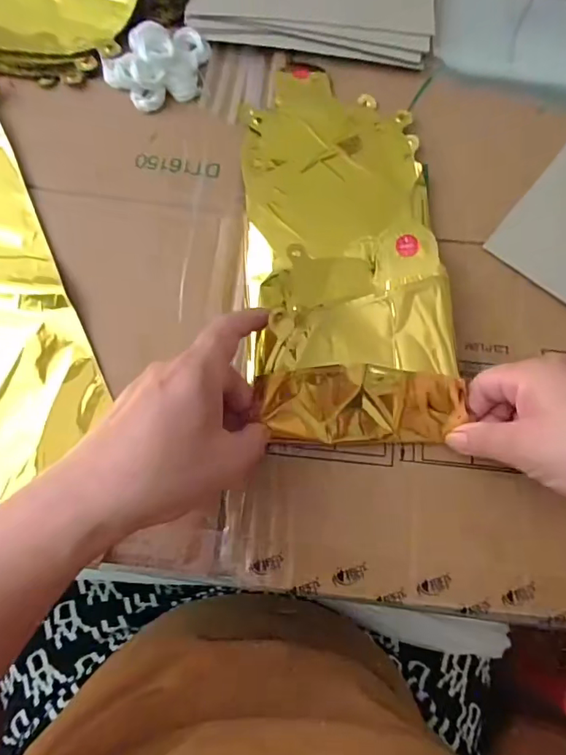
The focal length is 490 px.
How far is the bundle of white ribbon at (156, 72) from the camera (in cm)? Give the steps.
Opposite edges: (102, 60), (209, 60)
Actual size ≈ 8.2 cm
Size in pixels = 209 − 102 = 107 px
Depth = focal length × actual size ÷ size in pixels = 490 × 8.2 ÷ 107 = 37.6 cm
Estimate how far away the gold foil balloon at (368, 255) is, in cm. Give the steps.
Opposite edges: (322, 71), (349, 444)
Actual size ≈ 26.4 cm
Size in pixels = √((349 − 322)² + (444 − 71)²) = 374 px
Depth = focal length × actual size ÷ size in pixels = 490 × 26.4 ÷ 374 = 34.6 cm
